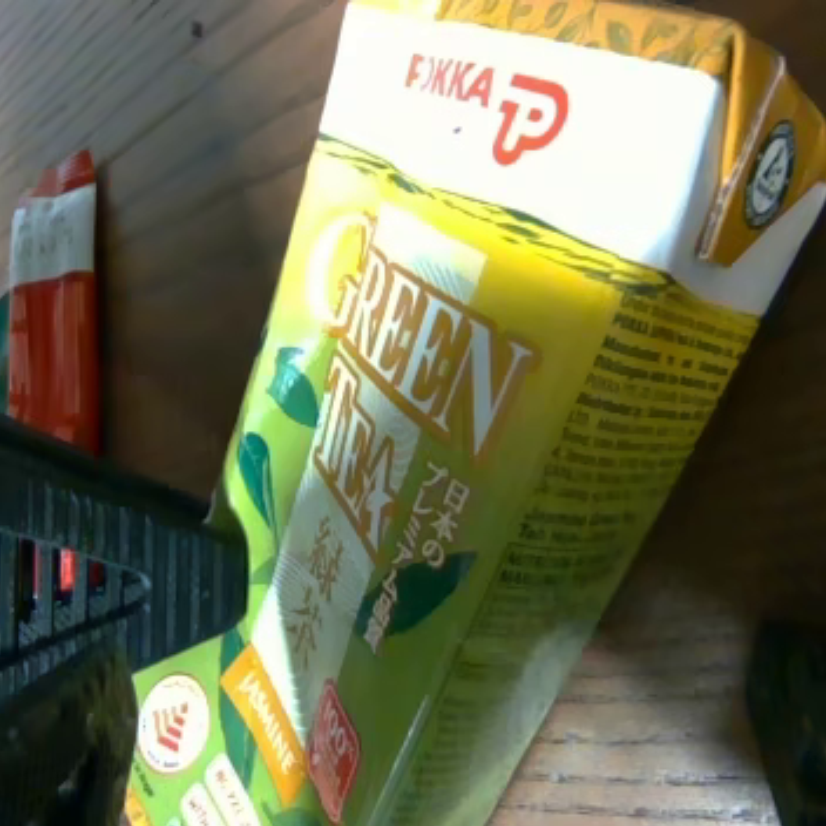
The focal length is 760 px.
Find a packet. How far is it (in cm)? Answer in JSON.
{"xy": [580, 153], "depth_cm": 7.3}
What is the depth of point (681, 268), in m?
0.071
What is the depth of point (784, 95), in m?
0.070
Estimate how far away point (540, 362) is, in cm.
7.7
